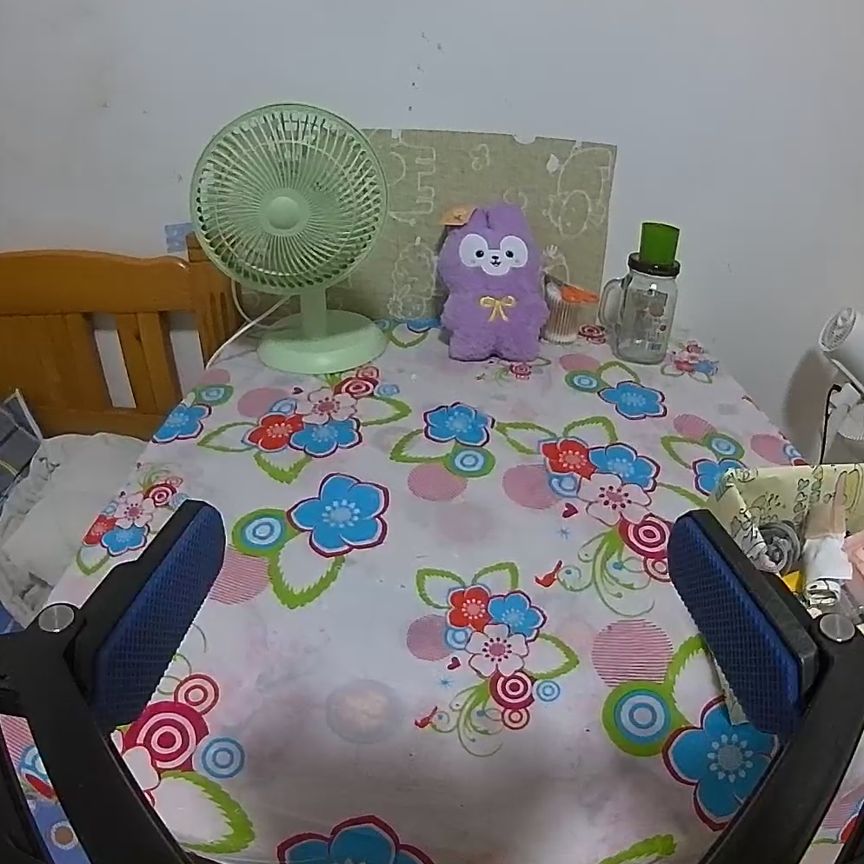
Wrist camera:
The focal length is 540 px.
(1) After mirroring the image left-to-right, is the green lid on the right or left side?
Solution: Left
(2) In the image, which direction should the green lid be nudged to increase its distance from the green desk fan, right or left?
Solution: Right
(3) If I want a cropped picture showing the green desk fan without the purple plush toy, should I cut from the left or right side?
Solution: Right
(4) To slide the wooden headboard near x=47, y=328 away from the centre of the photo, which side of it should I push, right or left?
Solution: Right
